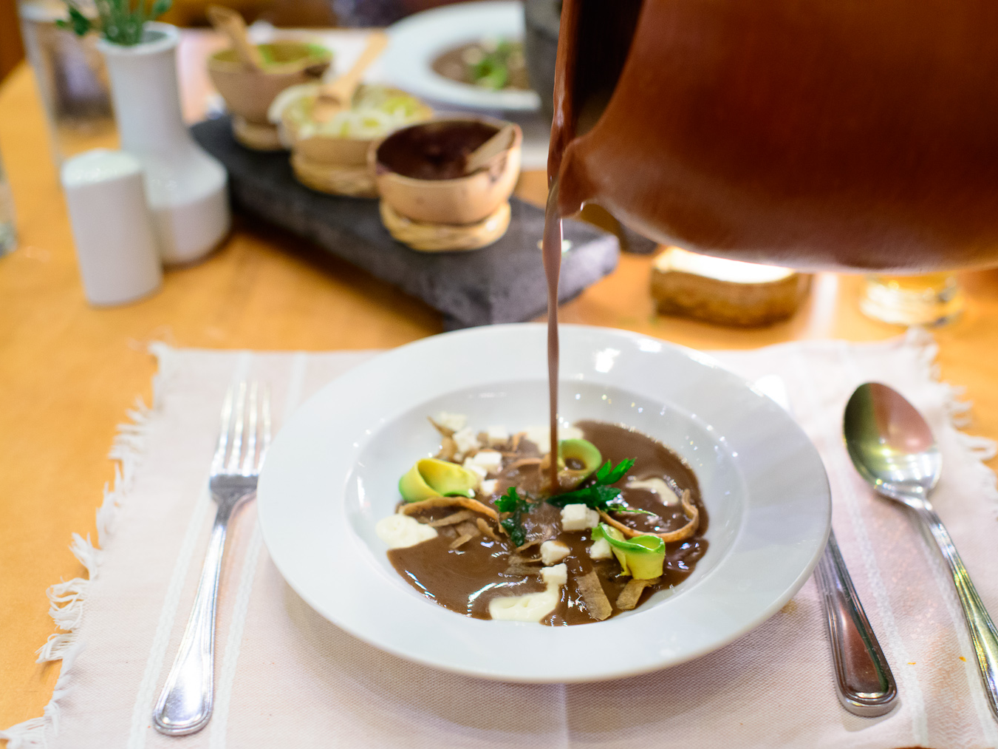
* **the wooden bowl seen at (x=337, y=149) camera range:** 66.7 cm
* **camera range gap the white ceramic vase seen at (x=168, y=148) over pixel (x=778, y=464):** 20.9 cm
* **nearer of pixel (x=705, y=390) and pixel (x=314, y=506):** Pixel (x=314, y=506)
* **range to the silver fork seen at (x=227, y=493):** 48.3 cm
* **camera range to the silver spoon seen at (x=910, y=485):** 49.2 cm
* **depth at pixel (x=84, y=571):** 45.6 cm
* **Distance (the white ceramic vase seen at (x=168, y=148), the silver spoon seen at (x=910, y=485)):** 44.8 cm
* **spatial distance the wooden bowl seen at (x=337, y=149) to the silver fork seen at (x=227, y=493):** 25.9 cm
